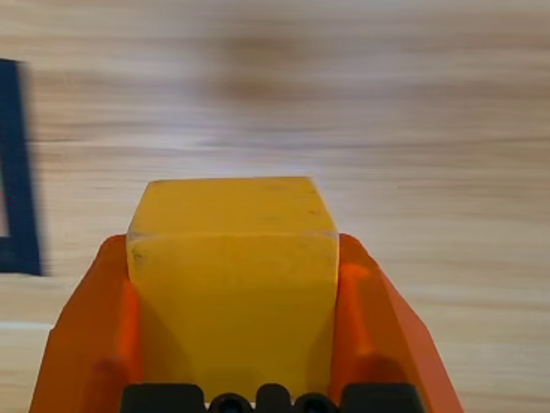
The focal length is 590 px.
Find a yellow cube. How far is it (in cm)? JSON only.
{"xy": [230, 256], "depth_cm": 11.9}
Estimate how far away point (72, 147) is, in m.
0.26
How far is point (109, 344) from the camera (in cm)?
10.4
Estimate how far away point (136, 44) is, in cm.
23.6
